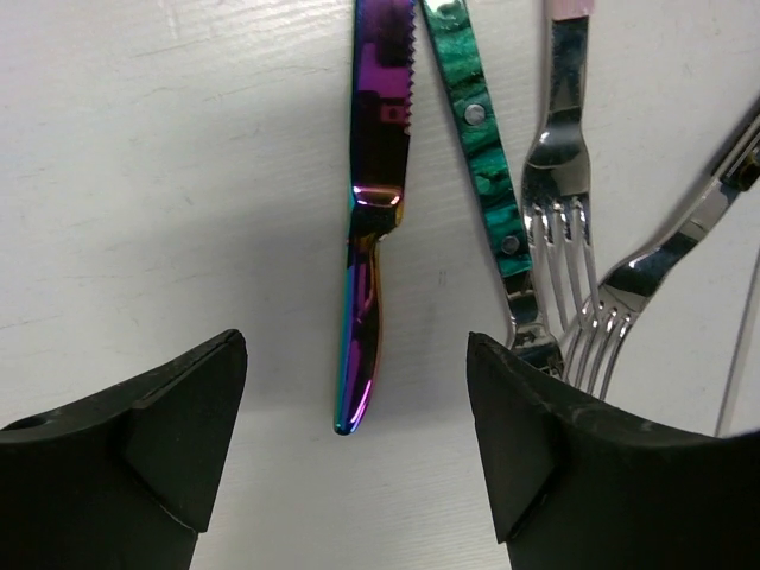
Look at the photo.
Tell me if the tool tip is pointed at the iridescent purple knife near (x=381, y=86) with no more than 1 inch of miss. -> no
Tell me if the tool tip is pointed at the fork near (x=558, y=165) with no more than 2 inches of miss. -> no
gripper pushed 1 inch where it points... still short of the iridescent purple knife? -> yes
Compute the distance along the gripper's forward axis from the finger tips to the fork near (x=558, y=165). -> 2.1 inches
